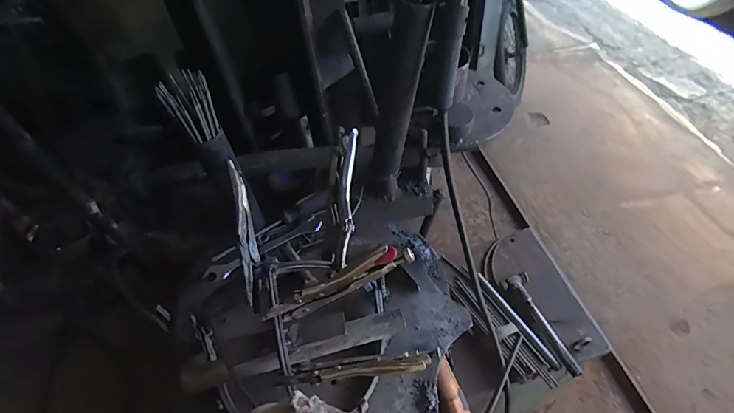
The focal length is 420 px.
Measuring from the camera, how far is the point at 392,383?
1.700 ft

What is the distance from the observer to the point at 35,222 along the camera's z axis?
1.543m

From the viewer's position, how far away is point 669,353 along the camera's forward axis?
1.341 meters

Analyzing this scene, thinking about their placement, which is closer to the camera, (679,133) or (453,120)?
(453,120)

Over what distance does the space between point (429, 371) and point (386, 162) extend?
0.346 metres

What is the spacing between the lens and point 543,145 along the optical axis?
1992mm

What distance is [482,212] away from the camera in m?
1.717

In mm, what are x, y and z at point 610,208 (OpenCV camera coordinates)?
(1014, 12, 1750)

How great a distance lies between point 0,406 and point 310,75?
3.868 feet

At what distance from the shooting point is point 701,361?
130.2cm

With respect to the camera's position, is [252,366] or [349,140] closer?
[252,366]

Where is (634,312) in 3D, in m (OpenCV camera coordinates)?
(0.934, 0.373, 1.445)

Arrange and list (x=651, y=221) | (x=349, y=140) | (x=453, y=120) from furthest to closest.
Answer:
(x=651, y=221)
(x=453, y=120)
(x=349, y=140)

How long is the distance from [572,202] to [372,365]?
1618 mm

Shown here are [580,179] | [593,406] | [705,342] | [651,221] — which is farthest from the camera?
[580,179]

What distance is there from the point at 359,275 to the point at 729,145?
2512 millimetres

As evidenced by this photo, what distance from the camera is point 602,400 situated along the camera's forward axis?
4.013 ft

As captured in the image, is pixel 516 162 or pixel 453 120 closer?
pixel 453 120

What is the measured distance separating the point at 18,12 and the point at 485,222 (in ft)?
5.274

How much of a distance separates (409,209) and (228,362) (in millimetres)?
431

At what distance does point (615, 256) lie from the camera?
1579 mm

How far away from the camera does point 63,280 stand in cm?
160.5

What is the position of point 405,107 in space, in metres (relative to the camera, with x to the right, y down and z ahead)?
(0.057, -0.145, 0.627)
